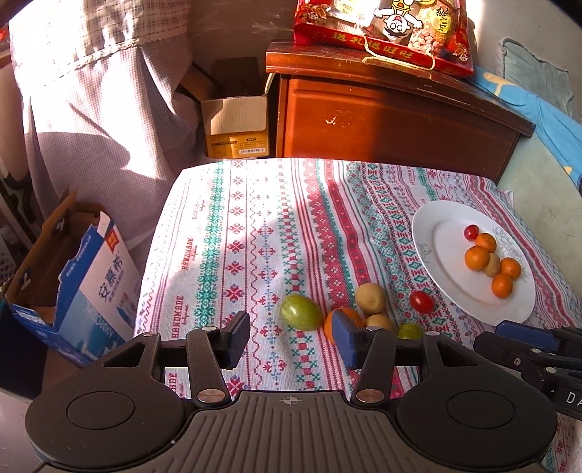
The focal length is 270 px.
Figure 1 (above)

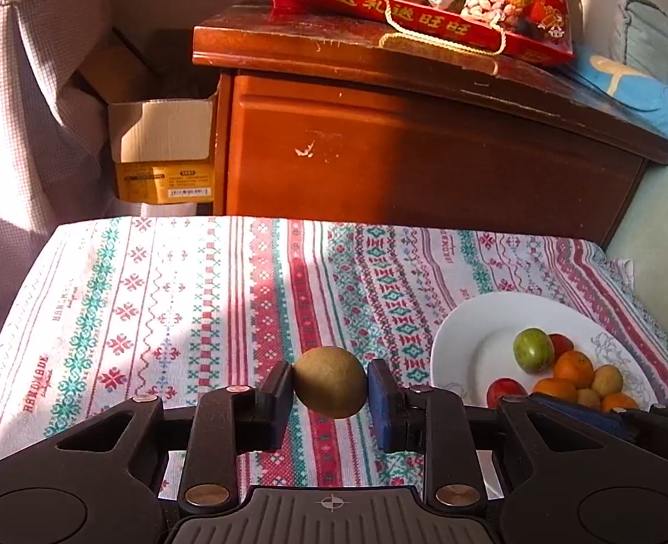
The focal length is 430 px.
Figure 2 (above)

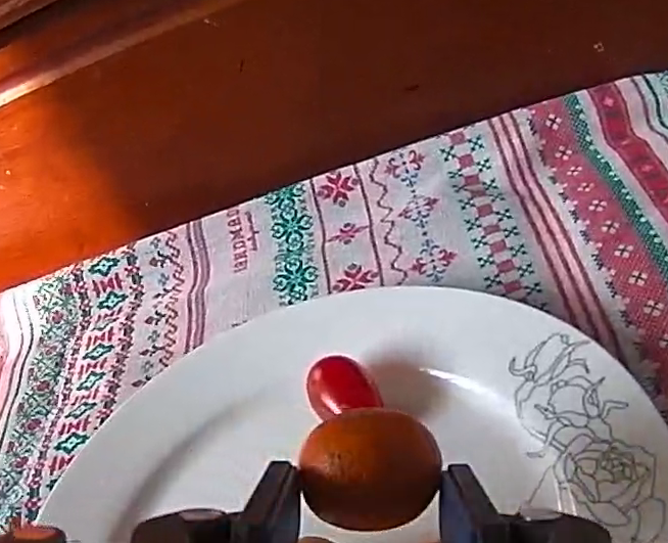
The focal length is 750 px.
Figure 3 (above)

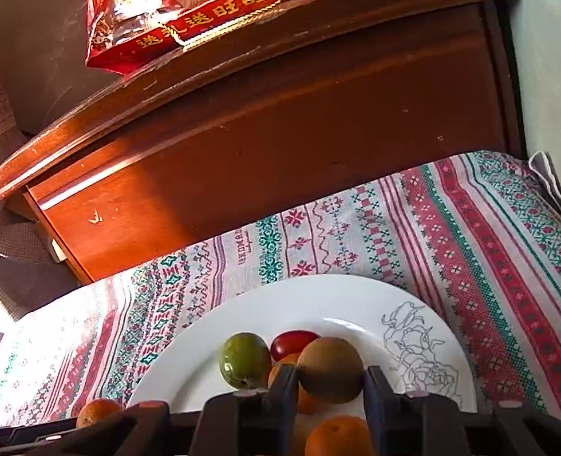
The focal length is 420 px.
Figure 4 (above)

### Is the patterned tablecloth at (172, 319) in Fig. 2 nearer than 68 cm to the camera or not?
Yes.

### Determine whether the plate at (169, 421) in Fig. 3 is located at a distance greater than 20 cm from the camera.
Yes.

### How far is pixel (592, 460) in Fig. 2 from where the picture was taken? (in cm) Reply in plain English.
6.2 cm or so.

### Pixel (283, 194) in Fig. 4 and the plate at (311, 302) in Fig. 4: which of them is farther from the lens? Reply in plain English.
Looks like pixel (283, 194) in Fig. 4.

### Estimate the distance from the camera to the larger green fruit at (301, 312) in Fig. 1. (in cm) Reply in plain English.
Estimated at 21.2 cm.

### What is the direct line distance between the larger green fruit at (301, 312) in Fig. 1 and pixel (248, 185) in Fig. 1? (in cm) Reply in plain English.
My estimate is 20.3 cm.

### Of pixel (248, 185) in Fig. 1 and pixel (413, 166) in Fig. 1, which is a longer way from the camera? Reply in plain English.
Pixel (413, 166) in Fig. 1 is further.

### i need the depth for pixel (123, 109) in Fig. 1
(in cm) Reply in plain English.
Roughly 33.5 cm from the viewpoint.

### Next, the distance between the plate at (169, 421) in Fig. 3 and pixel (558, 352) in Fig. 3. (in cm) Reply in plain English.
It's about 13.6 cm.

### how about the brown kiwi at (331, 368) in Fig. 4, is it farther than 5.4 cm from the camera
Yes.

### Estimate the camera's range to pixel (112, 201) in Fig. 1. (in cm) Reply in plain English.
About 42.9 cm from the camera.

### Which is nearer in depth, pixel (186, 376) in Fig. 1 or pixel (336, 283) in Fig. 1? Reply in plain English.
Pixel (186, 376) in Fig. 1 is nearer the lens.

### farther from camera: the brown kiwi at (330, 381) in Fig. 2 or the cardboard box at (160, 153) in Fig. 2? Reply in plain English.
the cardboard box

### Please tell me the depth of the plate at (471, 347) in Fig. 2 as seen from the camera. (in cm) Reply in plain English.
29.0 cm from the camera.

